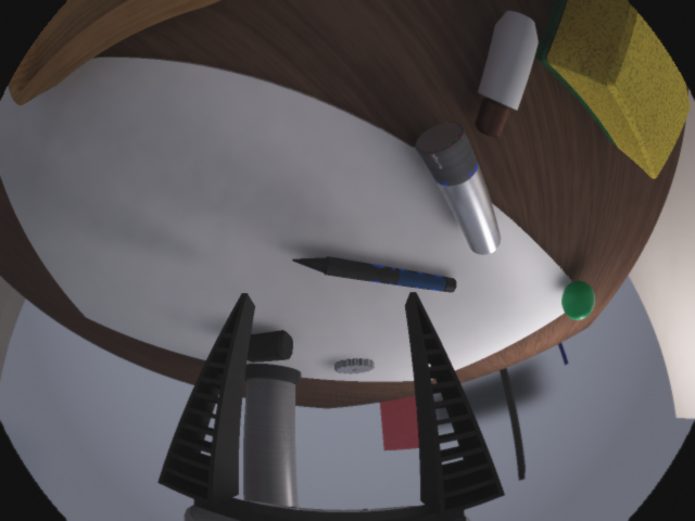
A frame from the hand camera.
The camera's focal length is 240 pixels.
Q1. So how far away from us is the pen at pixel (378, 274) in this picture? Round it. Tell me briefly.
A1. 13 centimeters or so.

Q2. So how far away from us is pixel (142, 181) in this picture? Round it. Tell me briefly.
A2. 8 centimeters or so.

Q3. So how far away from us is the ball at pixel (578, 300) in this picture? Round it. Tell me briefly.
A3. 16 centimeters or so.

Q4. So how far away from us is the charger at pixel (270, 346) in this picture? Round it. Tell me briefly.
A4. 18 centimeters or so.

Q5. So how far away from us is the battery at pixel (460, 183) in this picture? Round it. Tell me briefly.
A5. 7 centimeters or so.

